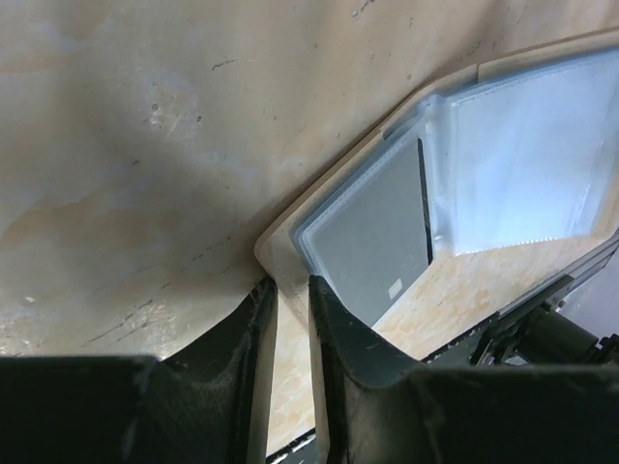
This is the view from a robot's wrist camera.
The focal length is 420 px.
i need the depth for the point at (x=211, y=318)
Use metres. Answer: 0.141 m from the camera.
i need the depth for the point at (x=551, y=131)
Use metres. Answer: 0.160 m from the camera.
i need the depth for the point at (x=463, y=299)
Use metres. Answer: 0.314 m from the camera.
i need the depth for the point at (x=223, y=183)
Use metres. Answer: 0.114 m from the camera.
